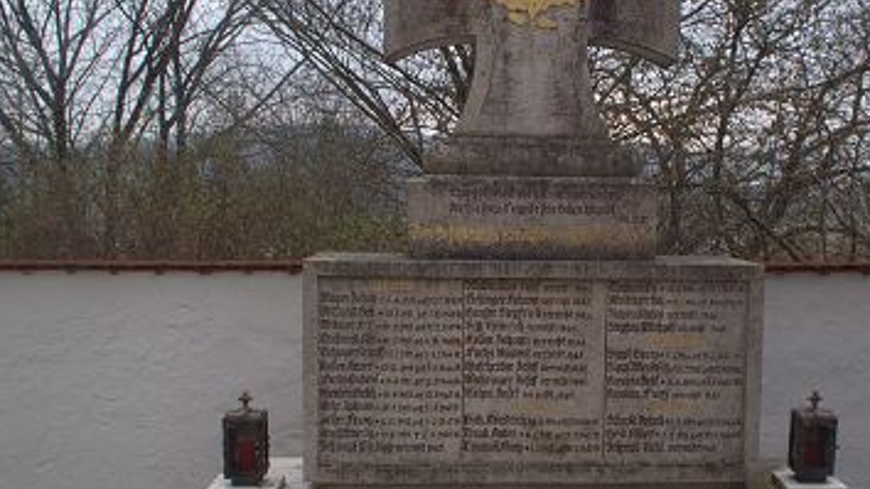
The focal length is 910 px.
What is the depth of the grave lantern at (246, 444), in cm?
374.8
